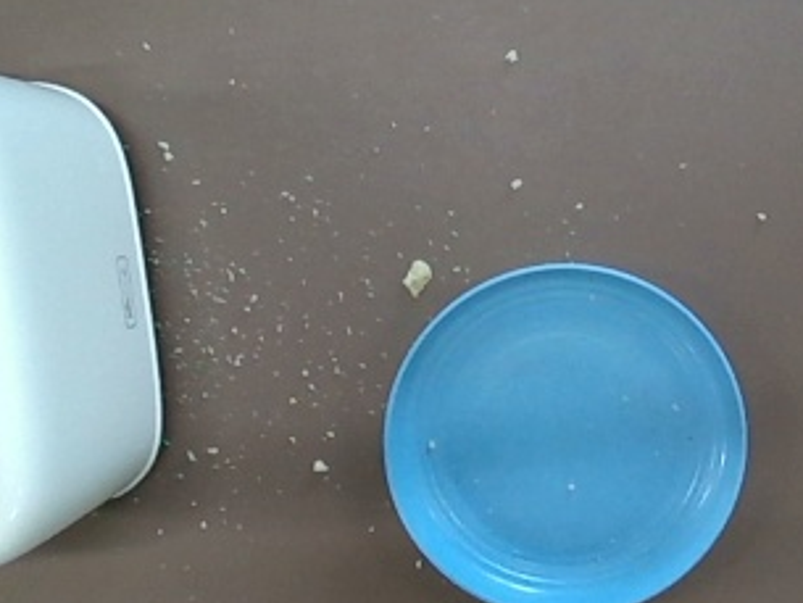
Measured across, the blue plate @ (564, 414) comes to 19.7 centimetres.
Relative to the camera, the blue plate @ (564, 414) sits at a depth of 57.3 centimetres.
